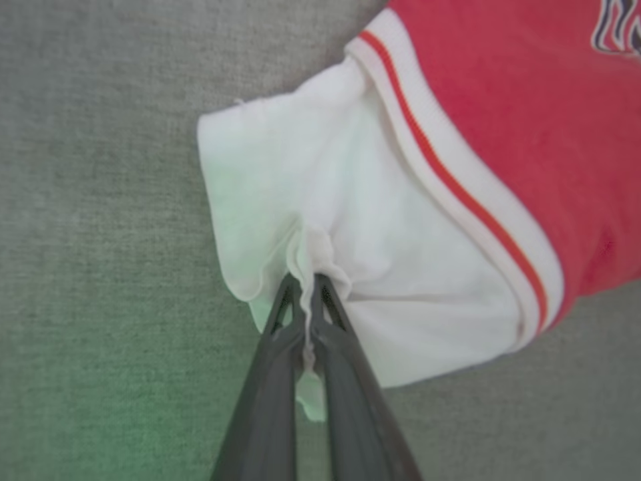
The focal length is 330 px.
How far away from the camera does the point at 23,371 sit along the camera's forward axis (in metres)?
0.084

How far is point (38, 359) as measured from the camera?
84 mm

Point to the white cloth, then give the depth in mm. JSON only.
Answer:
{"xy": [338, 220], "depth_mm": 93}

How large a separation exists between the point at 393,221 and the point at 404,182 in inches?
0.48

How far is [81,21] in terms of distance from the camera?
3.15 inches

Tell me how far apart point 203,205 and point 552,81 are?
12.2 centimetres

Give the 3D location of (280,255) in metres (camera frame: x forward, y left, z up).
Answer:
(0.091, 0.011, -0.004)

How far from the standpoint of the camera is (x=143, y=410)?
93mm

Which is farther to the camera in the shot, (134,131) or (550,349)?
(550,349)

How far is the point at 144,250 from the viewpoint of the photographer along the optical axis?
0.288 ft

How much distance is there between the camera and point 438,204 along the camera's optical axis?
10.0cm

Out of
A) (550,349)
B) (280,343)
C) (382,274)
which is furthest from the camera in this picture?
(550,349)

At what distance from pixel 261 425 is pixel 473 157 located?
92mm

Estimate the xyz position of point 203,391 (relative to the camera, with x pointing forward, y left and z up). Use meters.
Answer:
(0.097, 0.035, -0.045)

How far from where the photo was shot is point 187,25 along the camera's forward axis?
0.282 feet

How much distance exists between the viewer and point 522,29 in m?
0.107

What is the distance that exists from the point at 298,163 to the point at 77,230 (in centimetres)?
6.2

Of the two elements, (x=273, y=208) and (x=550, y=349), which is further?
(x=550, y=349)
